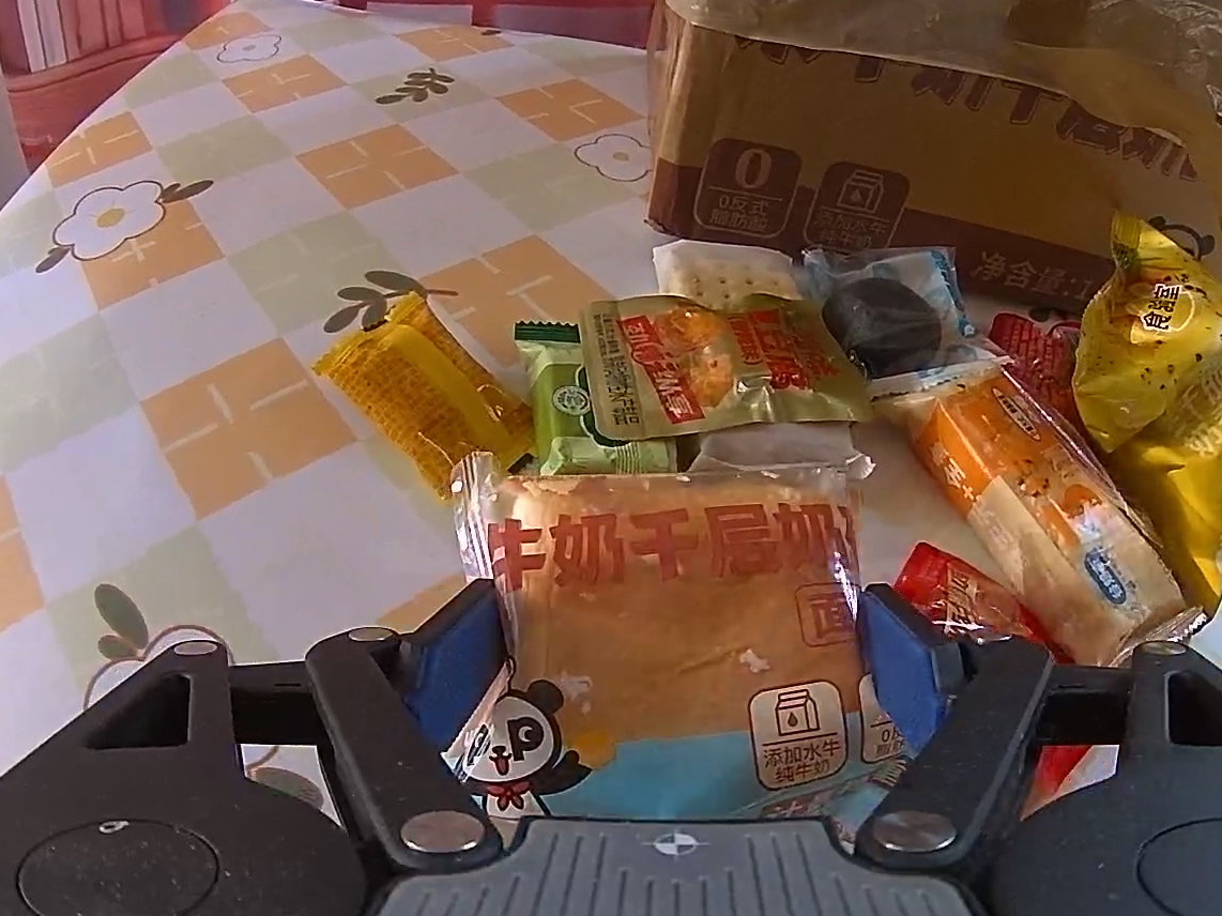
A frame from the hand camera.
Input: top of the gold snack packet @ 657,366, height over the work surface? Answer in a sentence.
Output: It reaches 2.8 cm.
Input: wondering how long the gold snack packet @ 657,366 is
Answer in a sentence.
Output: My estimate is 8.2 cm.
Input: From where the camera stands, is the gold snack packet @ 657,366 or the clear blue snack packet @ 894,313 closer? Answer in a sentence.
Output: The gold snack packet is nearer.
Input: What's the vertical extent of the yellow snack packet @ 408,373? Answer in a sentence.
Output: I'd say 1.8 cm.
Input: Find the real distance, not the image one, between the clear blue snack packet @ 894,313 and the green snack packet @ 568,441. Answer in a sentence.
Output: It's about 13.1 cm.
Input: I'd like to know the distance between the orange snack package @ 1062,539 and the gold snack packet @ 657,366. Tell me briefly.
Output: About 13.1 cm apart.
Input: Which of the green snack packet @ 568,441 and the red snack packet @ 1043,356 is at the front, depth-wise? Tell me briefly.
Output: the green snack packet
